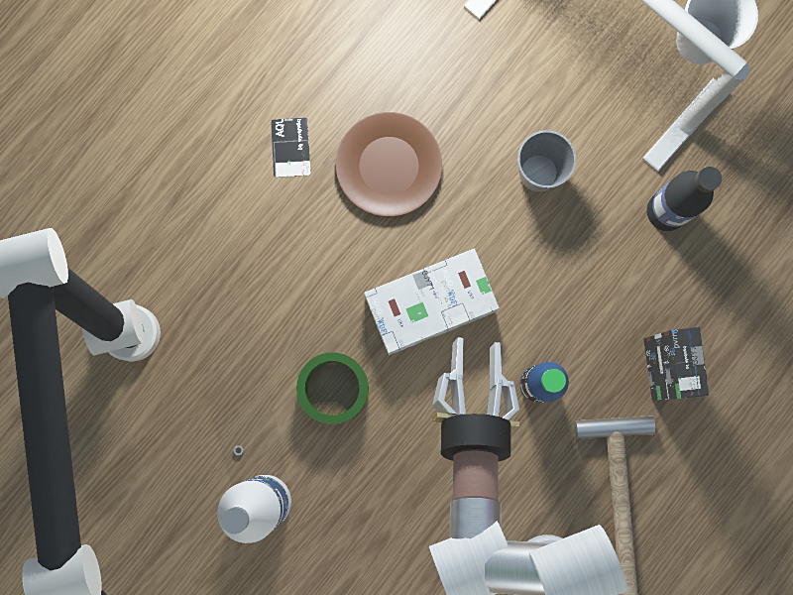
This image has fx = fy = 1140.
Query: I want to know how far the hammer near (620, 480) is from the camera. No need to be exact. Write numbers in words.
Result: five feet
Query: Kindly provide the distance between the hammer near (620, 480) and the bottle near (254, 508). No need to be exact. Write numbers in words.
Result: two feet
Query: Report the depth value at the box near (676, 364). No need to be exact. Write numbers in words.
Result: five feet
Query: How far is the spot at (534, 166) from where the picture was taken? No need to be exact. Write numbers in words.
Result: five feet
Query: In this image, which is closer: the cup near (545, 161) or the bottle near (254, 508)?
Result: the bottle
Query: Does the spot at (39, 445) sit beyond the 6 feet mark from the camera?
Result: nope
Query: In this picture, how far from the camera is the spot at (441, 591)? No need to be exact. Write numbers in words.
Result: five feet
